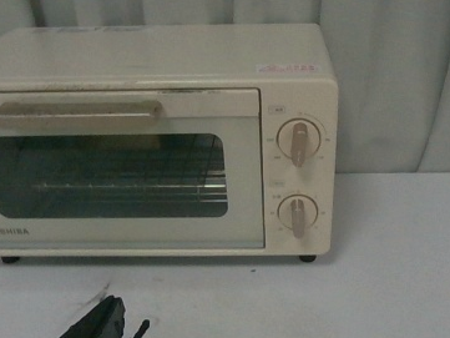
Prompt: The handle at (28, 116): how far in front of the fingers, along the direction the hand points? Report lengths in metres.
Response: 0.288 metres more.

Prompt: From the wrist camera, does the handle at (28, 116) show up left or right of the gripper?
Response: I'm going with left.

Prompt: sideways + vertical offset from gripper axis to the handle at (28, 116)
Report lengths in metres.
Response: Move the gripper 0.196 metres to the left and 0.076 metres down.

